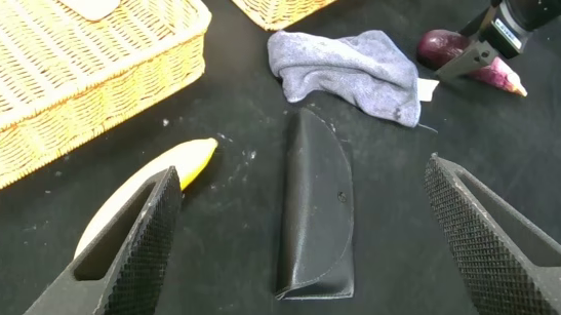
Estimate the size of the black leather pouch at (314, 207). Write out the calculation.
True size: about 17.0 cm
Endpoints: (314, 115), (314, 299)
Apparent size = 299 - 115 = 184 px
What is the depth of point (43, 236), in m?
0.257
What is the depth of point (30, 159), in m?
0.265
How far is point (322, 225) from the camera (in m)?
0.280
